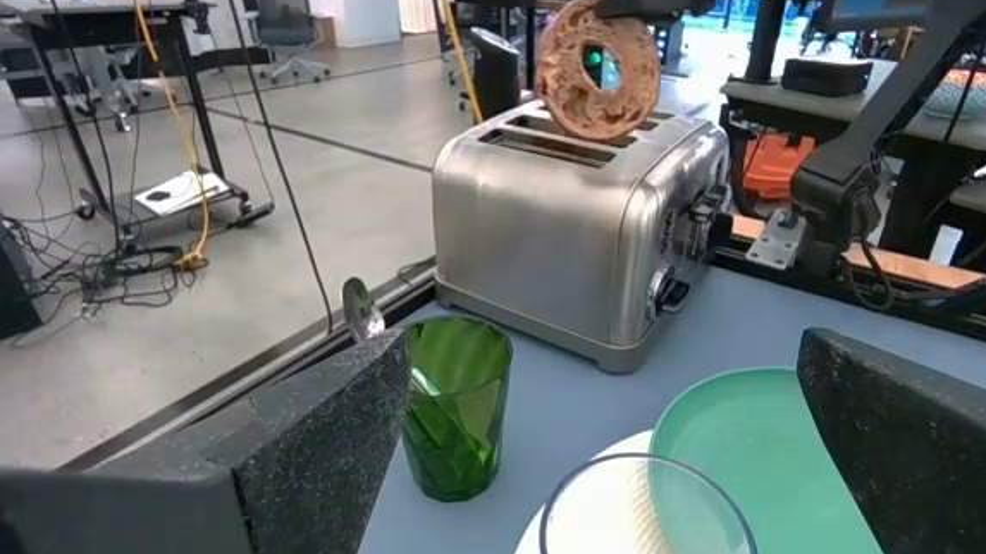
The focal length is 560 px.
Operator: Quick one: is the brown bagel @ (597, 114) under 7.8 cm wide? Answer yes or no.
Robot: no
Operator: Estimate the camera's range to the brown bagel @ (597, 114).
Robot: 43.9 cm.
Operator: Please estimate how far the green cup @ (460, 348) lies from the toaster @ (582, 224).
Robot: About 15.9 cm.
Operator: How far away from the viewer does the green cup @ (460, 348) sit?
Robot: The camera is 41.9 cm from the green cup @ (460, 348).
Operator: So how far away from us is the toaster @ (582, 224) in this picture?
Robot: Looks like 49.9 cm.
